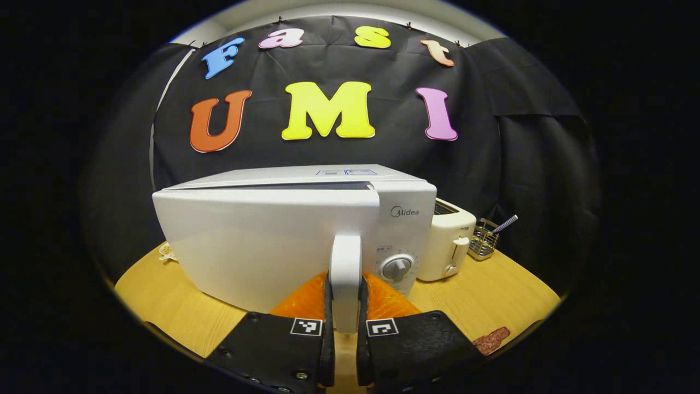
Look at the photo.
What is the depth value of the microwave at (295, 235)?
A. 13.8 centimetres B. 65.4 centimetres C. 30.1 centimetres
A
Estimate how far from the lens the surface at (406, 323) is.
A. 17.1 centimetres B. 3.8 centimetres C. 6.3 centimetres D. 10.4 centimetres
C
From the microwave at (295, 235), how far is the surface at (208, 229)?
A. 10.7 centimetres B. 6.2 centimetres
A
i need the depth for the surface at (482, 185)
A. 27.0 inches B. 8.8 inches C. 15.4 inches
A
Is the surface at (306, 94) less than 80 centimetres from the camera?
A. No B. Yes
B
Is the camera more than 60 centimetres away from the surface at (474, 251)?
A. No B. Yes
A
